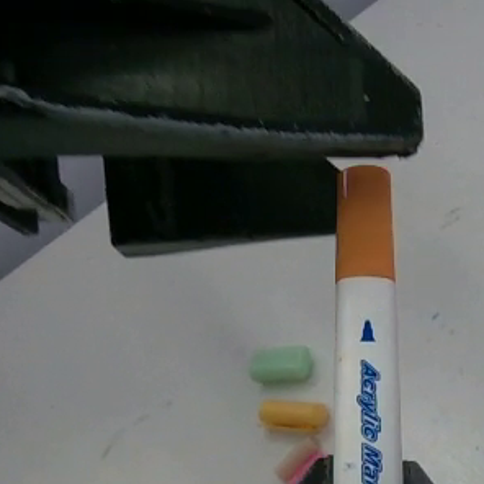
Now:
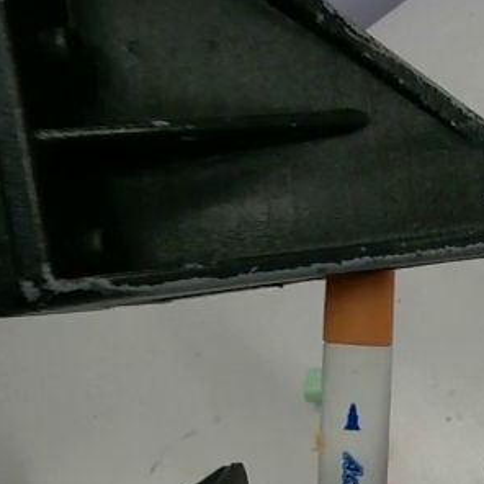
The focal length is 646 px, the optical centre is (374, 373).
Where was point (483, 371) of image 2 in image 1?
[422, 347]
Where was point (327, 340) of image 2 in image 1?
moved
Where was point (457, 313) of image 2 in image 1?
[399, 294]
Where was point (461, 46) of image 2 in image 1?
[409, 52]
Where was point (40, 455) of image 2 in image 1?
out of view
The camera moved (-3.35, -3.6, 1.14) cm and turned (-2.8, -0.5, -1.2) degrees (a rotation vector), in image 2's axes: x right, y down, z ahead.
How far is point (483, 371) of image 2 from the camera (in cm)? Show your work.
Match in image 1: (422, 347)
Lens distortion: small
With the camera's turn undone = (422, 347) rotated by (2.8, 0.5, 1.2) degrees = (429, 316)
Shift in y = 316 - 371 = -55 px
Pixels from centre = 316 - 373 = -57 px
Depth = (focal length × move down - pixels from centre × move ahead) / shift = (646 × (-3.6) - (-57) × 1.14) / (-55) = (-2325.6 - (-64.98)) / (-55) = -2260.62 / (-55) = 41.1 cm
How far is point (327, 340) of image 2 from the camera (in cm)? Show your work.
Match in image 1: it moved, so can't triangulate
Estimated depth ≈ 11.5 cm
